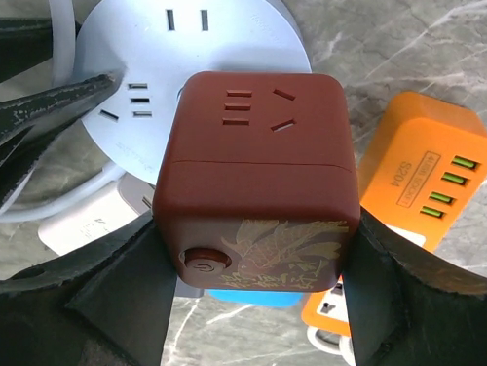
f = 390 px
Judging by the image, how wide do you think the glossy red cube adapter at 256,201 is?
5.4 cm.
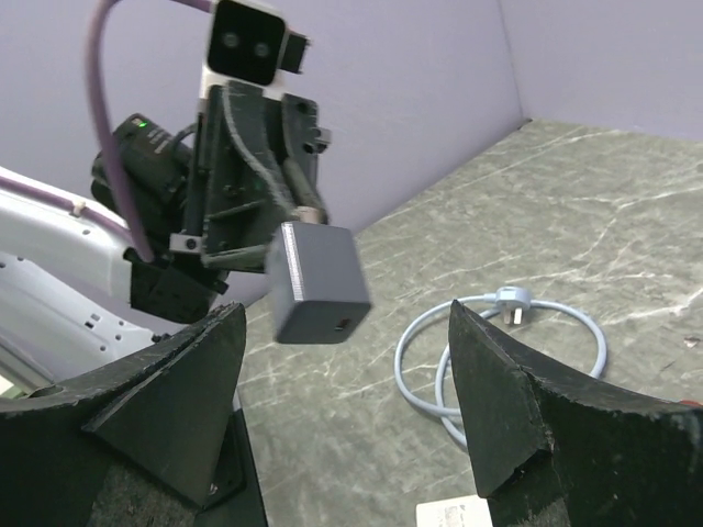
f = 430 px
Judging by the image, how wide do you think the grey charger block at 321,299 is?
3.2 cm.
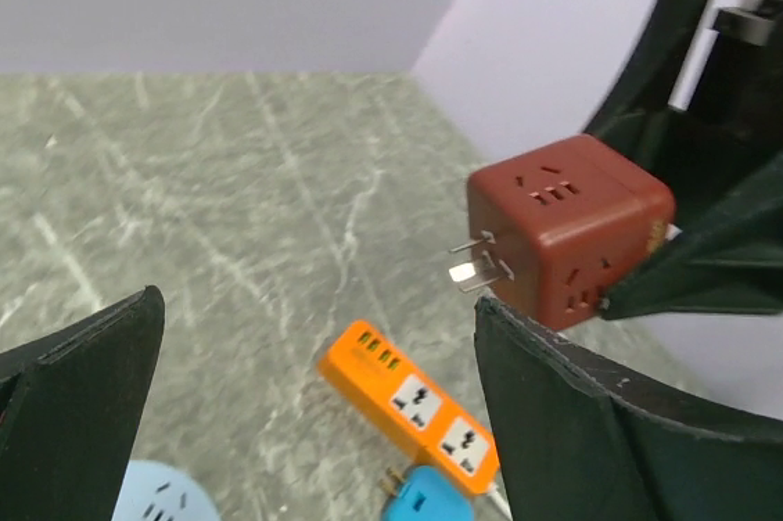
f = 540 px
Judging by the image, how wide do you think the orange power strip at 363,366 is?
5.6 cm.
